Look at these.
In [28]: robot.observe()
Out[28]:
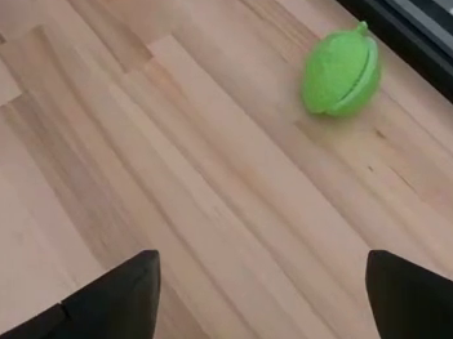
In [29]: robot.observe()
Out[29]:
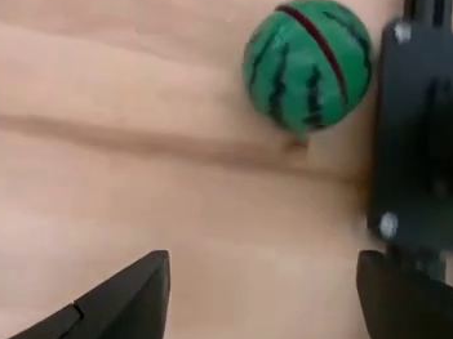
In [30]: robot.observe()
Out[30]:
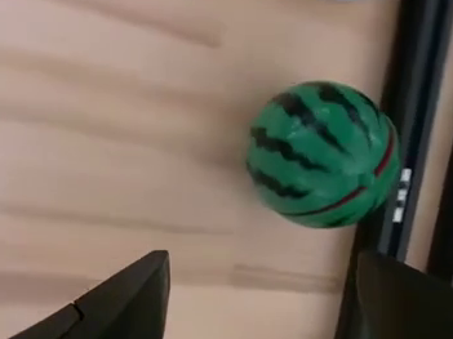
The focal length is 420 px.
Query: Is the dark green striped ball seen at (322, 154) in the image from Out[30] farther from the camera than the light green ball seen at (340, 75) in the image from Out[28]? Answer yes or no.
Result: no
